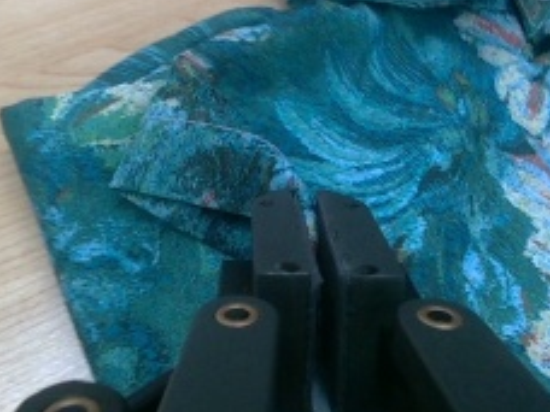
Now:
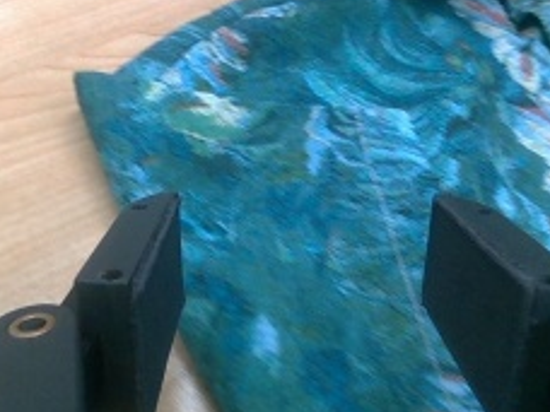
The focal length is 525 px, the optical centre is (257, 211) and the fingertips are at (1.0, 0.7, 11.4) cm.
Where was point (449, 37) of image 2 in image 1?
[446, 66]
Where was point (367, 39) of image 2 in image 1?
[353, 65]
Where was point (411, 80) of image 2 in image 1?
[395, 114]
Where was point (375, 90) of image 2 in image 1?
[352, 125]
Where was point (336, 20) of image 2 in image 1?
[316, 45]
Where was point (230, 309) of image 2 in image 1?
[150, 356]
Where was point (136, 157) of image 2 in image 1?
[50, 197]
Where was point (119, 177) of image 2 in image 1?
[40, 220]
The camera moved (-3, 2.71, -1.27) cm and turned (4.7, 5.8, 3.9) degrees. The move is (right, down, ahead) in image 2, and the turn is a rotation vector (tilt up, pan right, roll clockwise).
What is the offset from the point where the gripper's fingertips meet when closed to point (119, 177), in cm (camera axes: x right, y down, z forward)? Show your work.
Match in image 1: (40, 220)
Lens distortion: small
Corrected for the turn = (40, 220) rotated by (-4.7, -5.8, -3.9) degrees = (-24, 282)
Shift in x = -24 − 119 = -143 px
Pixels from centre = -24 − 257 = -281 px
Depth = (focal length × move right − pixels from centre × move ahead) / shift = (525 × (-3) − (-281) × (-1.27)) / (-143) = (-1575 − 356.87) / (-143) = -1931.87 / (-143) = 13.5 cm
Right of the camera = (x − centre x) × depth / focal length = (119 − 257) × 13.5 / 525 = -3.5 cm
Down from the camera = (y − centre y) × depth / focal length = (177 − 211) × 13.5 / 525 = -0.9 cm
Offset = (right, down, depth) − fingertips = (-3.5, -0.9, 13.5) − (1.0, 0.7, 11.4) = (-4.5, -1.6, 2.1) cm
Between the fingers? no
